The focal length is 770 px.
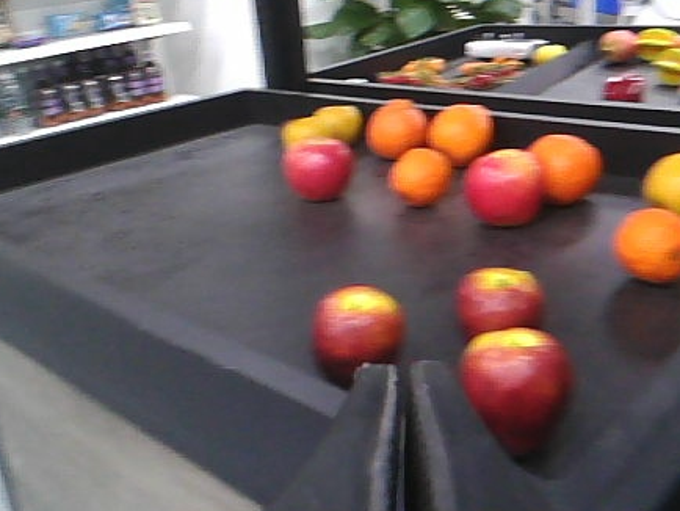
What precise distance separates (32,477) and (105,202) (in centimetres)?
43.4

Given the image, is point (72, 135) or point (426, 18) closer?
point (72, 135)

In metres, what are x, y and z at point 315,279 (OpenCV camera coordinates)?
(-0.027, 0.026, 0.846)

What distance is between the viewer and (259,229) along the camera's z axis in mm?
1016

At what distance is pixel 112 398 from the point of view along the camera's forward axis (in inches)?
29.15

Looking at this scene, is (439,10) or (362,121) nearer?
(362,121)

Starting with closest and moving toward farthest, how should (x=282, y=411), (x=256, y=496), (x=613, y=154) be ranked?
1. (x=282, y=411)
2. (x=256, y=496)
3. (x=613, y=154)

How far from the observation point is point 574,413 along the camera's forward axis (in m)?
0.573

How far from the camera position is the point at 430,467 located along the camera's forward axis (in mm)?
90

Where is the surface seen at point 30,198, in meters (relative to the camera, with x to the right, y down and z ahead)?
(-0.475, -0.089, 1.243)

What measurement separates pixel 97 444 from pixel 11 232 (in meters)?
0.318

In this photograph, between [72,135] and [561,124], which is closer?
[561,124]

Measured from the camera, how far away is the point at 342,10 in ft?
10.122

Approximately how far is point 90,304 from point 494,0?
249.4 centimetres

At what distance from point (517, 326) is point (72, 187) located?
2.933ft

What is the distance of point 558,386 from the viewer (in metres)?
0.506

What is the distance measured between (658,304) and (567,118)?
47.0cm

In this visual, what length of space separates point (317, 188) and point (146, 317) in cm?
45.6

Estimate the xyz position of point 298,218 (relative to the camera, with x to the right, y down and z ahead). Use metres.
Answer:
(-0.056, -0.049, 1.039)

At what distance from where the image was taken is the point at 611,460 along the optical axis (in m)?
0.420

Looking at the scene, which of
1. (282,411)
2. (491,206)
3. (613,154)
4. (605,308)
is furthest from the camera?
(613,154)

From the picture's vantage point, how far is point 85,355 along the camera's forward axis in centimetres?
74.5

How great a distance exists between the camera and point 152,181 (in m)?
1.273
